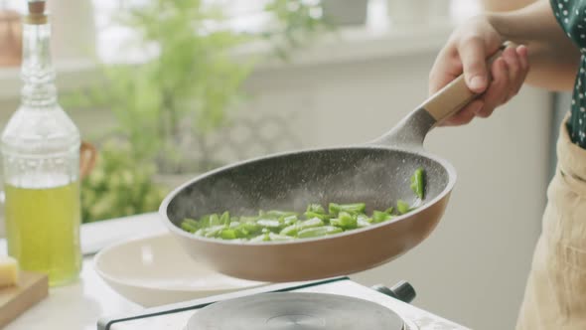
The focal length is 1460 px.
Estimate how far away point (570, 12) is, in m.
1.44
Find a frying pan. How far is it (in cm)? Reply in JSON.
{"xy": [323, 187], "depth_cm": 137.0}
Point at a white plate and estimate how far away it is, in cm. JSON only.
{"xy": [160, 273], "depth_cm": 151.4}
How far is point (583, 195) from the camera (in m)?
1.46
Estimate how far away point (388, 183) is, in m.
1.35
